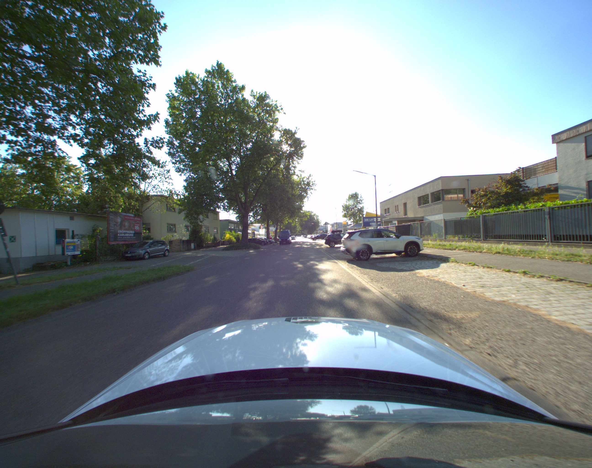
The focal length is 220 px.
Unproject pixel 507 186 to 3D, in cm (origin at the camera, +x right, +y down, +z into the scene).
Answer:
(1492, -327, 1594)

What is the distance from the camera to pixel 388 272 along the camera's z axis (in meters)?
7.67

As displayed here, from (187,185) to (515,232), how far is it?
25.7 metres

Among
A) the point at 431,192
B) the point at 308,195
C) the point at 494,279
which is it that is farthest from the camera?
the point at 308,195

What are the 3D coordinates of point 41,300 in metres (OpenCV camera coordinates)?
(-5.58, 1.44, 4.78)

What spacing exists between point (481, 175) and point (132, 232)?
1534 inches

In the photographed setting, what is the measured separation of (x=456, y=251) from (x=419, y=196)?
24.0 m

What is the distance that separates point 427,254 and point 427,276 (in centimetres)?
577

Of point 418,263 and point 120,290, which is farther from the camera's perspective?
point 418,263

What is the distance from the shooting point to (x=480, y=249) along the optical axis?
455 inches

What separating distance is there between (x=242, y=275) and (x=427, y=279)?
5.85 meters

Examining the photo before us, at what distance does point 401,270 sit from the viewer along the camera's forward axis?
8.06m

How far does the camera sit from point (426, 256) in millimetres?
11406

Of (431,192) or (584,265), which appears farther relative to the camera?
(431,192)

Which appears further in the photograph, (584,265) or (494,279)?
(584,265)

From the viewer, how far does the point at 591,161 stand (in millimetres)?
13486

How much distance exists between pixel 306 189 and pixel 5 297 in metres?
47.0

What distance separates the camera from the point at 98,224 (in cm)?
1850

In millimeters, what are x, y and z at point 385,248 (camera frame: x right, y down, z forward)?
(4716, 830, 12198)

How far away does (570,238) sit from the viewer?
36.5 feet

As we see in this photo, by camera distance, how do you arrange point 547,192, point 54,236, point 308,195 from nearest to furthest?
point 54,236, point 547,192, point 308,195

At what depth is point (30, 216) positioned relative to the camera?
1395 centimetres

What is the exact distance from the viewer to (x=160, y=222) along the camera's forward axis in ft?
104
